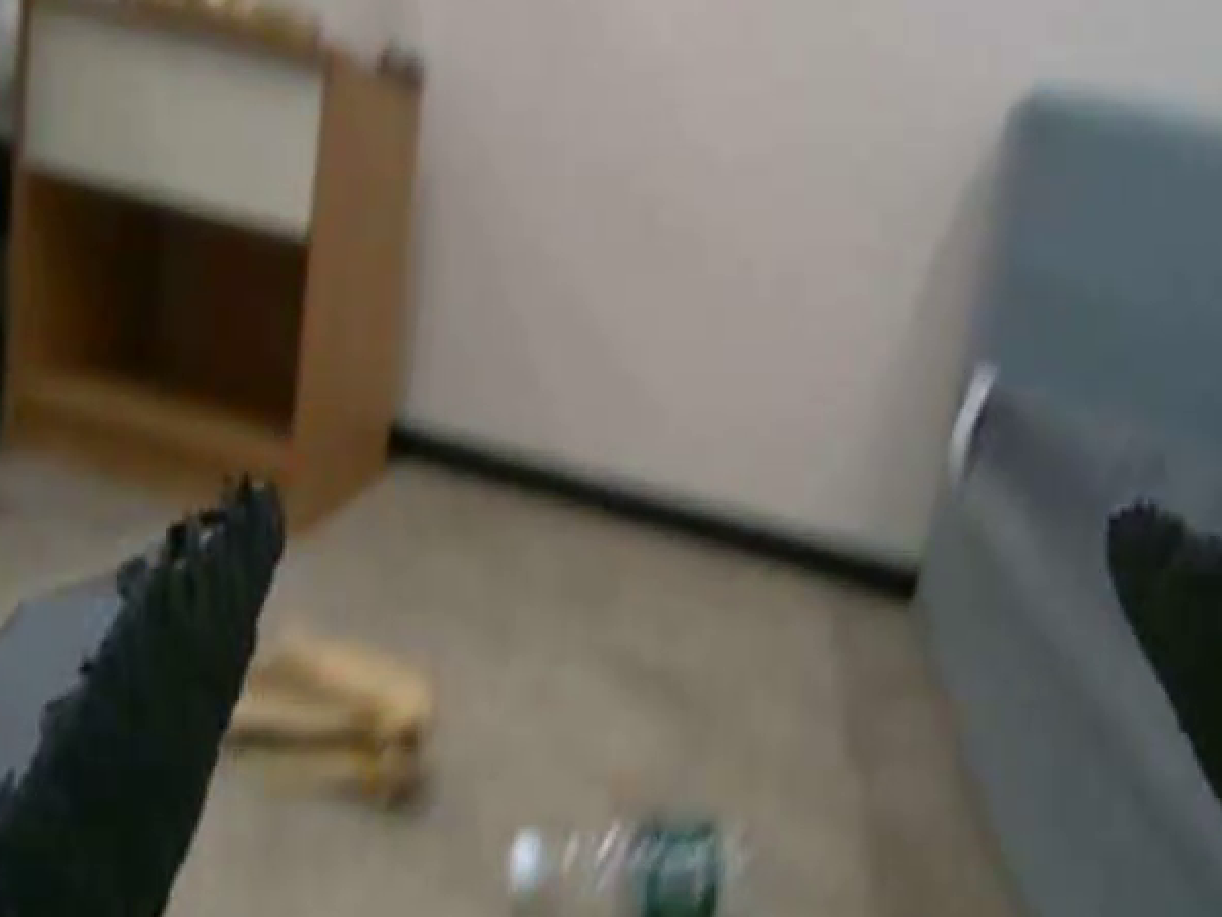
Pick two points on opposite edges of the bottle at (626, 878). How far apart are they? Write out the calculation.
Actual size ≈ 16.0 cm
Edges: (504, 878), (725, 878)
Size in the image = 725 - 504 = 221 px
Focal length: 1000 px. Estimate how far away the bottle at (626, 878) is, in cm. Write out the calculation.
Distance from the camera = focal length * actual size / size in the image = 1000 * 16.0 / 221 = 72.4 cm
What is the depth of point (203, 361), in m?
1.472
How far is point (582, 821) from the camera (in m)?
0.834
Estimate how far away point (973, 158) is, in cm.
140.8
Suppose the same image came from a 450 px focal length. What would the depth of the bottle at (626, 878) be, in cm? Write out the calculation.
Distance from the camera = focal length * actual size / size in the image = 450 * 16.0 / 221 = 32.6 cm
